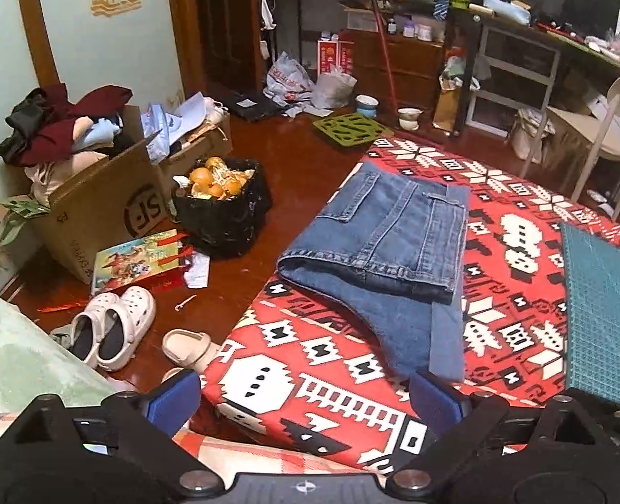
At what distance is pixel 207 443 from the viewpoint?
25.3 cm

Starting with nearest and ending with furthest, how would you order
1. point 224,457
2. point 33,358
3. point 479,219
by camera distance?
1. point 224,457
2. point 33,358
3. point 479,219

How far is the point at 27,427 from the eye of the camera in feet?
0.205

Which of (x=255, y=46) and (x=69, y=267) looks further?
(x=255, y=46)

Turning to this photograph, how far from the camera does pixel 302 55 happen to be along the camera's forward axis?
2184mm

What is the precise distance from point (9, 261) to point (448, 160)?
54.62 inches

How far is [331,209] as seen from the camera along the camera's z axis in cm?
43.3

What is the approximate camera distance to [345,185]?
0.470 m

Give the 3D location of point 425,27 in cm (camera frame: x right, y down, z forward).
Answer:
(59.8, -119.3, 157.0)

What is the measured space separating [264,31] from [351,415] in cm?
213.6

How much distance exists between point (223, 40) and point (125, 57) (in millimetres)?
1102

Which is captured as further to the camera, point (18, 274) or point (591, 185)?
point (591, 185)

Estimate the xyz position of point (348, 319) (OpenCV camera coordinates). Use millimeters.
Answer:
(38, 66, 352)

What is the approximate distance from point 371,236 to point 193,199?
0.699 m

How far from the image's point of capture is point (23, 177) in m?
0.897

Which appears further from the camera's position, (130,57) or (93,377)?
(130,57)

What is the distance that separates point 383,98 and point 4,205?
5.976 ft

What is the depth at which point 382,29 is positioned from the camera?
1617 millimetres

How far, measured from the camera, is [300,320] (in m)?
0.351

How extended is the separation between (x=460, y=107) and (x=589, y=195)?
0.817 meters

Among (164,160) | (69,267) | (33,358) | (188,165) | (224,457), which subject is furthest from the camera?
(188,165)

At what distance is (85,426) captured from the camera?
0.235ft

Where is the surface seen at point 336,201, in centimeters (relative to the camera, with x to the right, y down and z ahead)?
(3.3, -6.2, 44.3)
